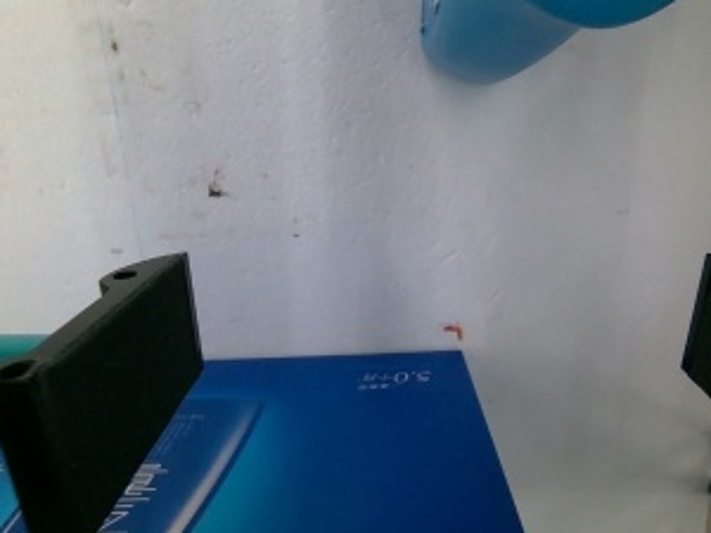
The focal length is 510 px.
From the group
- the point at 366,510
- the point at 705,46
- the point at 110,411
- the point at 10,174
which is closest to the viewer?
the point at 110,411

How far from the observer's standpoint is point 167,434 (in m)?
0.20

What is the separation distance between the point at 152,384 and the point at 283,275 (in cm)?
17.0

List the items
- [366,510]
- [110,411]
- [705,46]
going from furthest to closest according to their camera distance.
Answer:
[705,46]
[366,510]
[110,411]

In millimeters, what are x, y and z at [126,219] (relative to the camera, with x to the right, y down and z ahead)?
(-108, -23, 251)

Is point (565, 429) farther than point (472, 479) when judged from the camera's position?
Yes

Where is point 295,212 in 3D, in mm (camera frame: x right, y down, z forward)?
(-28, -26, 246)

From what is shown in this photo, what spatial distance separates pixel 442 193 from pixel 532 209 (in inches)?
1.75

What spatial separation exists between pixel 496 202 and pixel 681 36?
4.40 inches

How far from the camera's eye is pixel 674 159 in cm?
23.3

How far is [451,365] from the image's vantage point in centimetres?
24.4

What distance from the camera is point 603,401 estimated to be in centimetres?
26.4

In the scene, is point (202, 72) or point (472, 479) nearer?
point (472, 479)

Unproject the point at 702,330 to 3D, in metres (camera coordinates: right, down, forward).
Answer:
(0.065, 0.012, 0.091)

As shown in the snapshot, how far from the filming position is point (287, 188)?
24.4 centimetres

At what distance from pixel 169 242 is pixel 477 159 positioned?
0.15 metres

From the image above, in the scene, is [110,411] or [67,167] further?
[67,167]

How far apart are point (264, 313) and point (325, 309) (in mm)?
31

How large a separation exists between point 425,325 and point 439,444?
0.262 feet

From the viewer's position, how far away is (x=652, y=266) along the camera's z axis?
24.6 cm

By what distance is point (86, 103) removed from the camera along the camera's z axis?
0.784 ft

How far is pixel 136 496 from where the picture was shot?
0.554ft

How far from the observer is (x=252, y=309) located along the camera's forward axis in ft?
0.85
